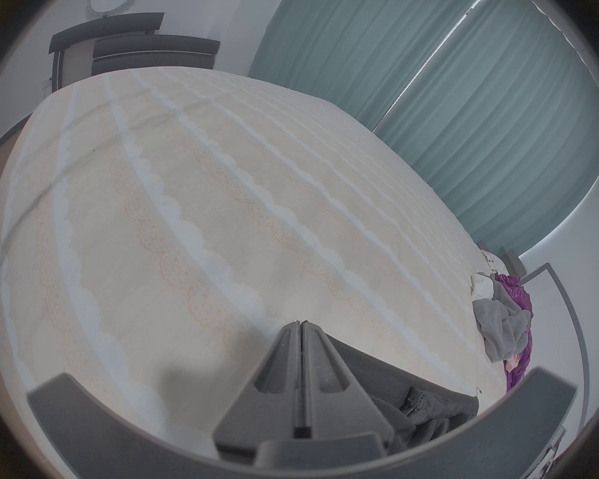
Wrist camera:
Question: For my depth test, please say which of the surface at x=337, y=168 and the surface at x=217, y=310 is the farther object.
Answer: the surface at x=337, y=168

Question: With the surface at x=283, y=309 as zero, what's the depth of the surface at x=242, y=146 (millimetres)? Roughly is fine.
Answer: 81 millimetres

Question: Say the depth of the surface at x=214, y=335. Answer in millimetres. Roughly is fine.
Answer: 78 millimetres

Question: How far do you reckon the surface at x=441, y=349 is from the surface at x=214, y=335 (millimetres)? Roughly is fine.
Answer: 238 millimetres

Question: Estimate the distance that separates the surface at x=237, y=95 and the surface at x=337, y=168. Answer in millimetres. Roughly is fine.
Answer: 278 millimetres

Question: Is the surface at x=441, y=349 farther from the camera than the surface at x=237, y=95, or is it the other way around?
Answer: the surface at x=237, y=95

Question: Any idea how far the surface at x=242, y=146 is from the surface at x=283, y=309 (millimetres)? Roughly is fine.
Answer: 185 millimetres

